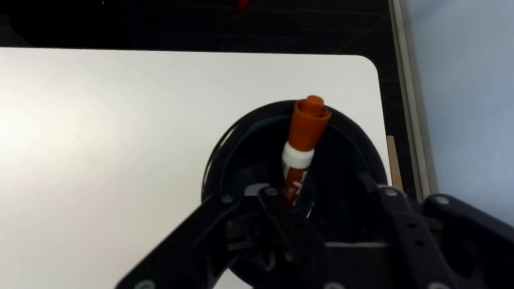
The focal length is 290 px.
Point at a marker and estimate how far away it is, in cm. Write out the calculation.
Location: (299, 154)
Opposite edges: (284, 179), (318, 96)
Apparent size = sqrt((318 - 284)**2 + (179 - 96)**2) = 90 px
True size ~ 5.0 cm
Distance = focal length * true size / apparent size = 290 * 5.0 / 90 = 16.1 cm
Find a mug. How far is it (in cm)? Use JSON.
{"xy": [213, 168], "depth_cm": 14.6}
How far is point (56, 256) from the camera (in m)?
0.207
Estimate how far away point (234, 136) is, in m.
0.151
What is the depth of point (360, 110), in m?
0.269
